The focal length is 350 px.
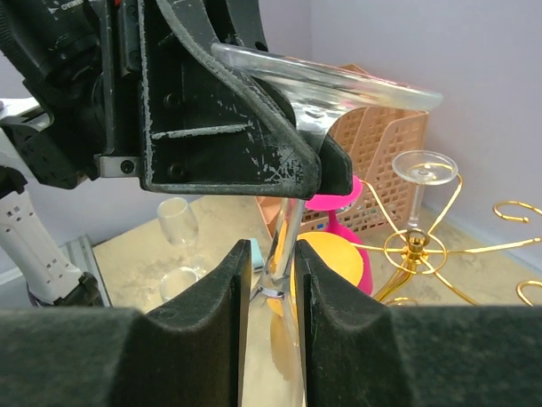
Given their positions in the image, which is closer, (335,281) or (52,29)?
(335,281)

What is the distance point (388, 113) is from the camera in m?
0.701

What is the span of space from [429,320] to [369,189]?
69.4cm

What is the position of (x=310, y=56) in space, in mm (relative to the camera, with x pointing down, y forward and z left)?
(-419, 995, -113)

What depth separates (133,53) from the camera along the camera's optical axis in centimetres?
14.4

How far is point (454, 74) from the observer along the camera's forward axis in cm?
66.4

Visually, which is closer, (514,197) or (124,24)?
(124,24)

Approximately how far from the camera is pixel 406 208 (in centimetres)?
76.3

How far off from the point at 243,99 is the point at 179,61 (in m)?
0.050

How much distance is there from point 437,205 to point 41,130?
0.814 m

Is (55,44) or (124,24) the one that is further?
(55,44)

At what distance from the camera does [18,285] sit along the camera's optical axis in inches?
31.34

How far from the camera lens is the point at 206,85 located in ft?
0.450

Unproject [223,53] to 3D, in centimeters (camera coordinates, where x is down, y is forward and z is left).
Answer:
(-5.3, 12.4, 1.7)

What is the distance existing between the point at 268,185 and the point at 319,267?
32 mm

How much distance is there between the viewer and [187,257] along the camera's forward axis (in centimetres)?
79.8

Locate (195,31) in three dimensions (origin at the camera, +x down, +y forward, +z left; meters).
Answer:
(-0.065, 0.132, 0.029)

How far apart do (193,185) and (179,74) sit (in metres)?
0.048

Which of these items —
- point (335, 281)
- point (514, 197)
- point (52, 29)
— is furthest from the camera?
point (514, 197)

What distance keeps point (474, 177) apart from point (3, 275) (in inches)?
42.47

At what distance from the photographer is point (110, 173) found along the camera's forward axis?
0.149m

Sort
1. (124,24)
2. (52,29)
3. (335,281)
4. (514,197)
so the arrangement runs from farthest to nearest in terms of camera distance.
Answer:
1. (514,197)
2. (52,29)
3. (124,24)
4. (335,281)

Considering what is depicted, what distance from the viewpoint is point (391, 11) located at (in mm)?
721
